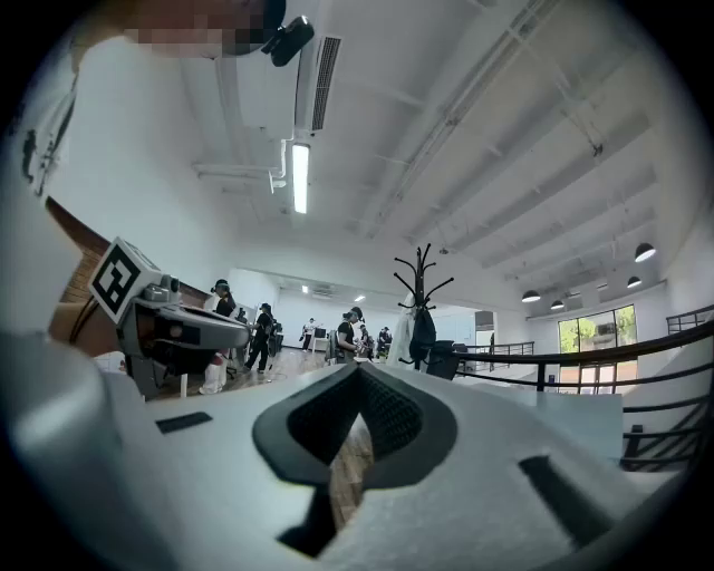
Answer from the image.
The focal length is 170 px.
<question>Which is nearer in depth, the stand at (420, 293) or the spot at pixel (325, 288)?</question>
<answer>The stand at (420, 293).</answer>
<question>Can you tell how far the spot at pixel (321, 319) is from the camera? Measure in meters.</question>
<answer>5.246 meters.</answer>
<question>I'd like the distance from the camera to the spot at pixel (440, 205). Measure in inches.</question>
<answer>114.4 inches.</answer>
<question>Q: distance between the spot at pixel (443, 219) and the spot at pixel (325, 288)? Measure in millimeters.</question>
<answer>3899 millimeters.</answer>
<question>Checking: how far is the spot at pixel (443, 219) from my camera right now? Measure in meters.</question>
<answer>3.114 meters.</answer>
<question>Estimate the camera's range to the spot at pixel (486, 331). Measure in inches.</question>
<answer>192.8 inches.</answer>
